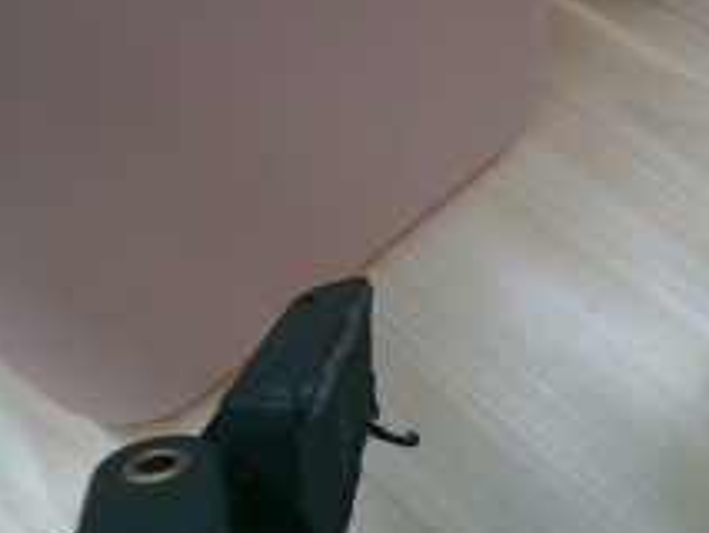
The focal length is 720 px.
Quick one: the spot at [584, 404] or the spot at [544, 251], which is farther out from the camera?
The spot at [544, 251]

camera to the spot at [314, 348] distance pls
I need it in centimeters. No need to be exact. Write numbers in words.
Eight centimetres

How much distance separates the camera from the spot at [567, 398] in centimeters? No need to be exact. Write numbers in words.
Sixteen centimetres

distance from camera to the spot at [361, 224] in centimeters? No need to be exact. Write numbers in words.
Seventeen centimetres

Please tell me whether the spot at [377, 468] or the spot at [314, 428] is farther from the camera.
The spot at [377, 468]

